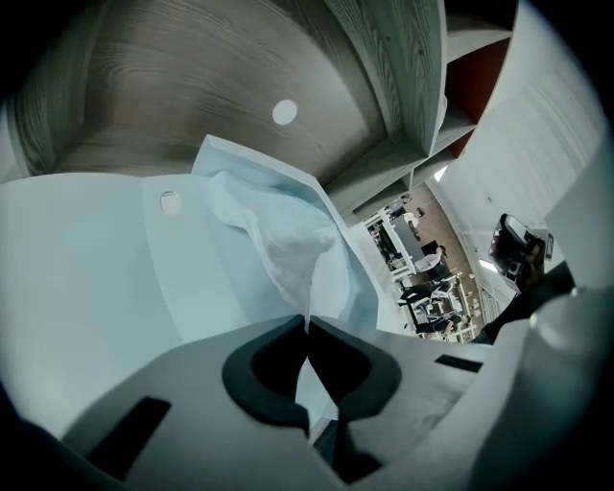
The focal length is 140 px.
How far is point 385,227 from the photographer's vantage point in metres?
2.472

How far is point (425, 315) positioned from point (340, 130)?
4.385m

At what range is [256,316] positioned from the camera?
13.1 cm

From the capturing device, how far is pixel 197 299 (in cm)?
10.0

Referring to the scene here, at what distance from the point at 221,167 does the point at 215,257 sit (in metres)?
0.108

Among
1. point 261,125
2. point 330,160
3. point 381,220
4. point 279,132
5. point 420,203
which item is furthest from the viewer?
point 420,203

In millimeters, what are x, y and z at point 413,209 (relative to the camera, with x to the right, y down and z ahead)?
(3347, -1154, 3918)

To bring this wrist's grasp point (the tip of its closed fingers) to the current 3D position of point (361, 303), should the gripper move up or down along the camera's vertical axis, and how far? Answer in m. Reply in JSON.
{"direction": "down", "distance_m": 0.051}

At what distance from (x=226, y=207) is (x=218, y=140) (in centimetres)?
7.5

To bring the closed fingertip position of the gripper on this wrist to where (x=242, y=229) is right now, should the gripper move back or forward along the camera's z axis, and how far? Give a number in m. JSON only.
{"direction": "forward", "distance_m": 0.051}

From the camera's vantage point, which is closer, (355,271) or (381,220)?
(355,271)

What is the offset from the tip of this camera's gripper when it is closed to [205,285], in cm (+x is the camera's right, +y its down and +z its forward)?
(-9.7, -1.9, 0.1)

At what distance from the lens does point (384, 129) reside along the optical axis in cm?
32.7

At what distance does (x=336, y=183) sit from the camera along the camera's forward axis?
48.1cm

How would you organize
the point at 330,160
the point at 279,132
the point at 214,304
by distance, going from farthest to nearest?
the point at 330,160, the point at 279,132, the point at 214,304

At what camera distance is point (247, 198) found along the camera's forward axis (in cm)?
17.2

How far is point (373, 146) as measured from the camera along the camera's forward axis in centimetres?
38.4

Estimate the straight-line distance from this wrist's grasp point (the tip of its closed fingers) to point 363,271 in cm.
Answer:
15.7

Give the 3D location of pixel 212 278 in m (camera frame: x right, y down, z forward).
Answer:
(-0.086, 0.030, 0.118)

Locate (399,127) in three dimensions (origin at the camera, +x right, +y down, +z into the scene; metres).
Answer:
(0.271, -0.349, 0.310)

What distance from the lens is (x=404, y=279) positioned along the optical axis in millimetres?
4064

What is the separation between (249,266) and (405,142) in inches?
20.59

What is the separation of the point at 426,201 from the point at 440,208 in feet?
1.750

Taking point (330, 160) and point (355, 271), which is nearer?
point (355, 271)

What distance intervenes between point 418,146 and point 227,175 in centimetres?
49.2

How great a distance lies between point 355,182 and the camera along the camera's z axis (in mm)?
441
